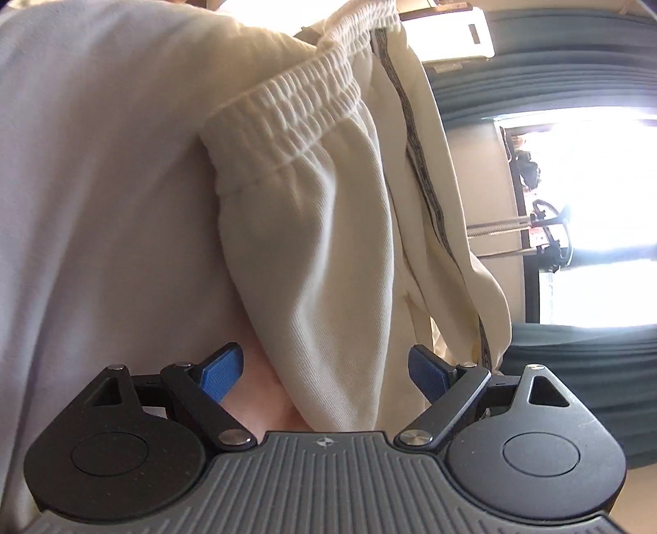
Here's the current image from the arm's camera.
What is the distance between the camera and the spot at pixel <507, 102>?
A. 1215 mm
B. 2217 mm
A. 1215 mm
Which one is more in the foreground, the small emblem located at <325, 442> or the spot at pixel <509, 86>?
A. the small emblem located at <325, 442>
B. the spot at pixel <509, 86>
A. the small emblem located at <325, 442>
Tell me which of the spot at pixel <366, 483> and the spot at pixel <527, 110> sits nearer to the lens.
A. the spot at pixel <527, 110>
B. the spot at pixel <366, 483>
B. the spot at pixel <366, 483>
Give the depth of the spot at pixel <571, 360> relative to the camera.
A. 1286 mm
B. 397 mm
C. 714 mm
D. 2315 mm
A. 1286 mm
The spot at pixel <563, 363> is how far from the camera?
A. 2382 mm
B. 727 mm
C. 1316 mm
D. 402 mm
C. 1316 mm
